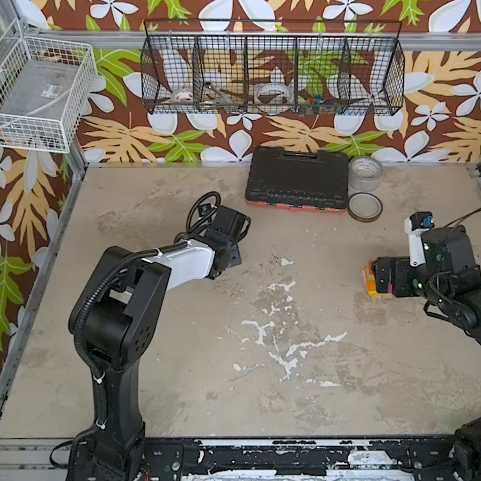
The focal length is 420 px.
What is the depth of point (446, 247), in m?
0.604
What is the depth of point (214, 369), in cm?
87.1
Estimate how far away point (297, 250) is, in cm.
104.6
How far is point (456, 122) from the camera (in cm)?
115.7
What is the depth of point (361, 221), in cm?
110.5
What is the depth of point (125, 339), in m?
0.514
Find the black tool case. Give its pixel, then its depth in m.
(318, 181), 1.137 m
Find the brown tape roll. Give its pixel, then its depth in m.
(362, 207), 1.123 m
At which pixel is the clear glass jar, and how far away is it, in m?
(364, 173), 1.207 m
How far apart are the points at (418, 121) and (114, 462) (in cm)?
103.6
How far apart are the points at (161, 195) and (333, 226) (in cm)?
47.2
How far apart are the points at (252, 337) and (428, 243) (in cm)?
44.7
